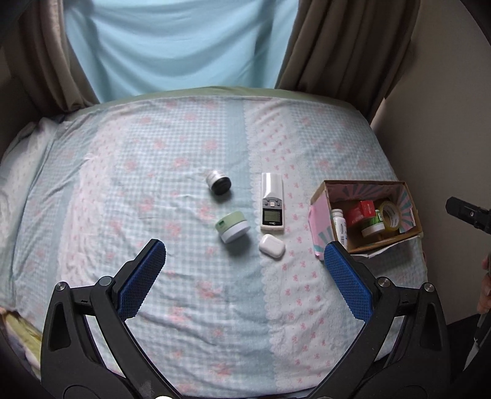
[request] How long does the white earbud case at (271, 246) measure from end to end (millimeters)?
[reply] 66 millimeters
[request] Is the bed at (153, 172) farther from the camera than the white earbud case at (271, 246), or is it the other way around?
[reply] The bed
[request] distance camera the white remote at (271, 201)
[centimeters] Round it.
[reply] 49 centimeters
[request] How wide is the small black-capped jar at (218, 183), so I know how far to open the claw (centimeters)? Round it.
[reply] 5 centimeters
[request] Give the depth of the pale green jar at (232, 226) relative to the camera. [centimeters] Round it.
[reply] 40 centimeters
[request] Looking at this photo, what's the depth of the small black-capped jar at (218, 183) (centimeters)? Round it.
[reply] 47 centimeters
